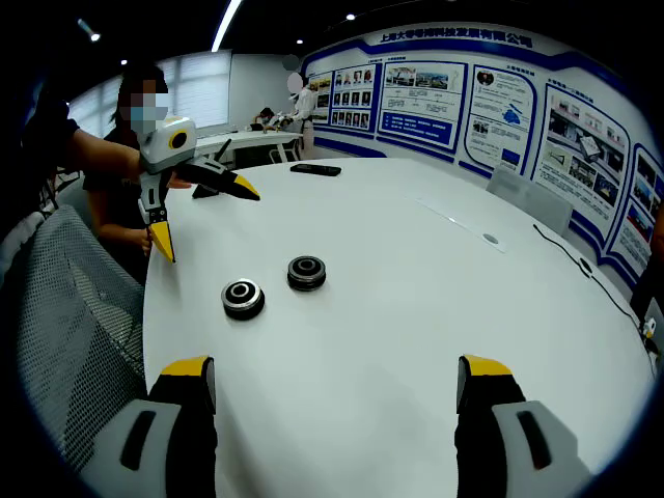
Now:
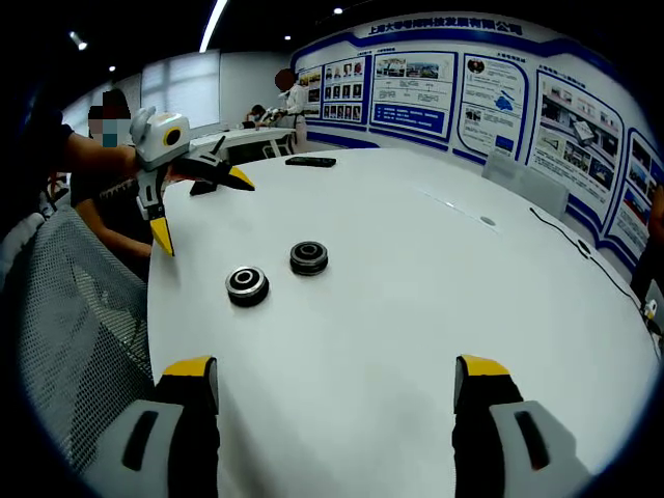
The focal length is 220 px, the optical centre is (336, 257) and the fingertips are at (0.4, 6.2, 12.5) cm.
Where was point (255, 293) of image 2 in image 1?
[250, 308]
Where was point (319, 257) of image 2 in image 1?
[316, 273]
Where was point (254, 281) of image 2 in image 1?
[250, 295]
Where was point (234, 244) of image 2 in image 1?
[235, 252]
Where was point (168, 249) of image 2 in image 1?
[169, 254]
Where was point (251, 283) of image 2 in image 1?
[247, 297]
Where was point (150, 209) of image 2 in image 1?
[152, 212]
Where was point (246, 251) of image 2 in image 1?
[245, 261]
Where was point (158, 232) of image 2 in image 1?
[159, 237]
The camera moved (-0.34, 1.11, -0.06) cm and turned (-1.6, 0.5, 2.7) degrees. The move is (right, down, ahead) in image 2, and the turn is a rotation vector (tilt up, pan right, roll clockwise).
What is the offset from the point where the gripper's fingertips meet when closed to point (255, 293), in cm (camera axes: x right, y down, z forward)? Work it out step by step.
Match in image 1: (250, 308)
Lens distortion: small
Without the rotation = (250, 308) rotated by (1.6, -0.5, -2.7) degrees = (251, 306)
Disparity in y = 306 - 293 = 13 px
Pixels from centre = 306 - 257 = 49 px
Depth = (focal length * move down - pixels from centre * move ahead) / disparity = (220 * 1.11 - 49 * (-0.06)) / 13 = (244.2 - (-2.94)) / 13 = 247.14 / 13 = 19.0 cm
Right of the camera ~ -7.4 cm
Down from the camera ~ 3.4 cm
From the fingertips = (right, down, depth) - fingertips = (-7.4, 3.4, 19.0) - (0.4, 6.2, 12.5) = (-7.8, -2.8, 6.5) cm
Between the fingers? no
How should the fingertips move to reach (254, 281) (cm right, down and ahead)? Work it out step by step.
Match in image 1: (250, 295)
Lens distortion: too large to triangulate
Depth by eye ~ 20.1 cm
Right of the camera ~ -7.8 cm
Down from the camera ~ 2.4 cm
From the fingertips = (right, down, depth) - fingertips = (-7.8, 2.4, 20.1) - (0.4, 6.2, 12.5) = (-8.2, -3.8, 7.6) cm
Between the fingers? no
